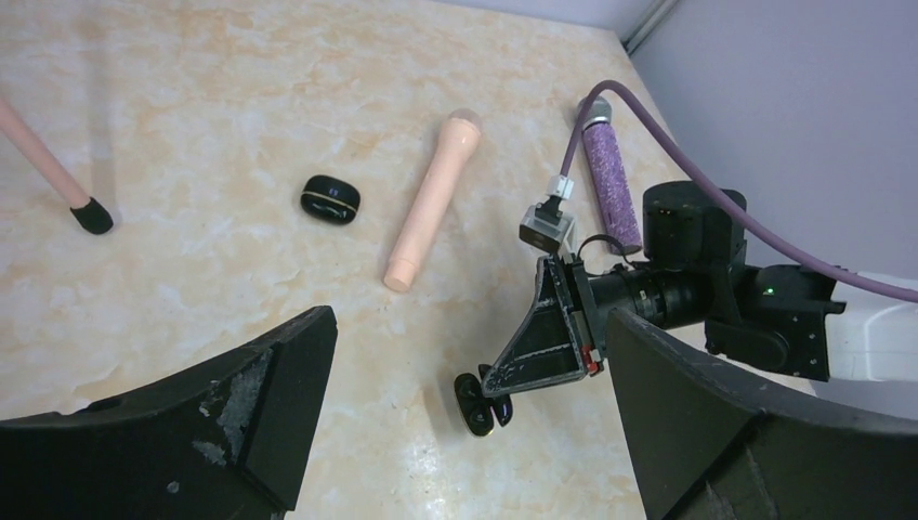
Q: From the camera, how far is the peach-coloured handle seen at <460, 130>?
A: 0.517 m
Q: What lateral offset separates the peach-coloured handle seen at <460, 130> from the gripper's fingertips?
A: left by 0.007 m
